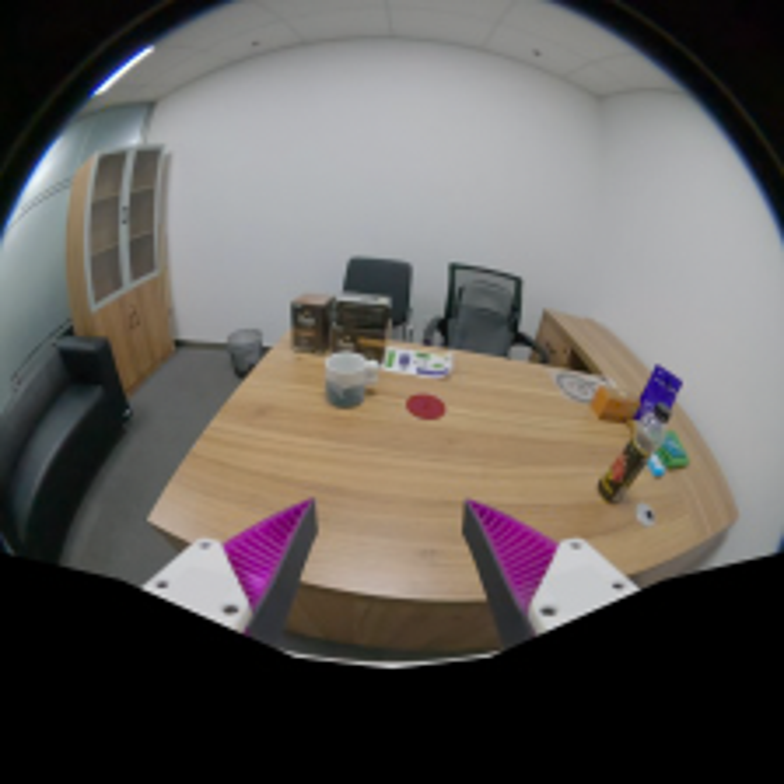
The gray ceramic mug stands 3.5 inches high.
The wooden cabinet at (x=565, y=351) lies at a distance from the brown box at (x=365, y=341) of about 42.2 inches.
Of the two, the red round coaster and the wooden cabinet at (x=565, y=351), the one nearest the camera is the red round coaster.
